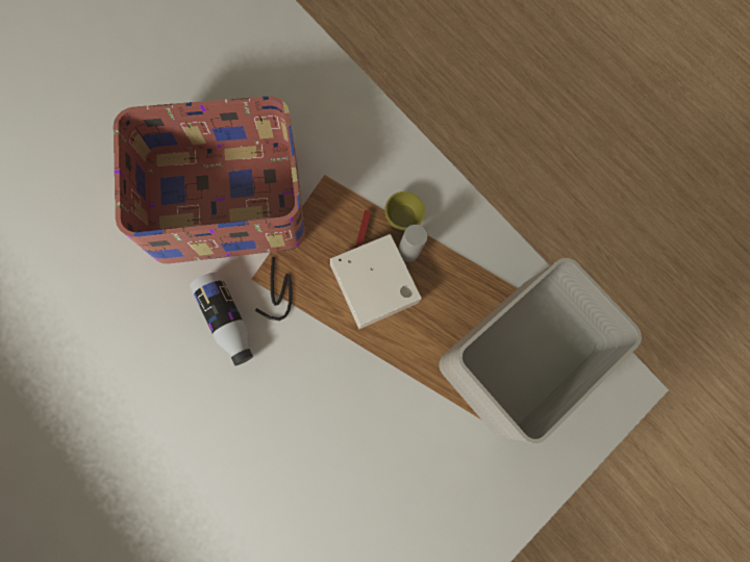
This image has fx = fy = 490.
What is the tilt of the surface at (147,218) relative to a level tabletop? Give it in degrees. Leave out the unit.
88
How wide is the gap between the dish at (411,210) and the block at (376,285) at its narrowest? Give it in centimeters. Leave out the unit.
1.9
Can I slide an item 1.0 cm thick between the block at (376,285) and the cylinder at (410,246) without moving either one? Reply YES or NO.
NO
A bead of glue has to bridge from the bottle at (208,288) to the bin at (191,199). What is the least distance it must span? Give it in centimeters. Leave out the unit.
3.2
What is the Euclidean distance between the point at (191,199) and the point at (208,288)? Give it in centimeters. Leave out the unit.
17.3
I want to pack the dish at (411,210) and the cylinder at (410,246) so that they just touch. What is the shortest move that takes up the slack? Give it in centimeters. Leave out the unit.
1.1
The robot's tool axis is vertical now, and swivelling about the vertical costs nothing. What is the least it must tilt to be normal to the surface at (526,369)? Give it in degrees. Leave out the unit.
0
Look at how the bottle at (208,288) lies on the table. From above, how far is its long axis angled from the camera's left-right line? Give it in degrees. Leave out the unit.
61
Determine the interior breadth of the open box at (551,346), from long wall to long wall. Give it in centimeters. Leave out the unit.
15.0
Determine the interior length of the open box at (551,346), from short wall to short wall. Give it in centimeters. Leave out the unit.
22.0
